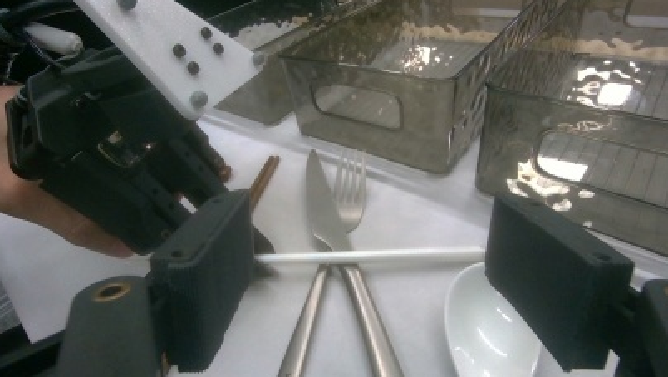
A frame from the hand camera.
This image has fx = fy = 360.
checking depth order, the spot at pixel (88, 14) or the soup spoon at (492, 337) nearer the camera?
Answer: spot at pixel (88, 14)
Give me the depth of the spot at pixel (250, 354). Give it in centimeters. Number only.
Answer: 18.6
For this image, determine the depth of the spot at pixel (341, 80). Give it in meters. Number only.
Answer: 0.265
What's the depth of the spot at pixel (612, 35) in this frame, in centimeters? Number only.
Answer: 35.4
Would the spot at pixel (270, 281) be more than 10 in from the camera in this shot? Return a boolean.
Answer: False
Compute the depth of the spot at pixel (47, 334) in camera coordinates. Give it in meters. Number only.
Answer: 0.215
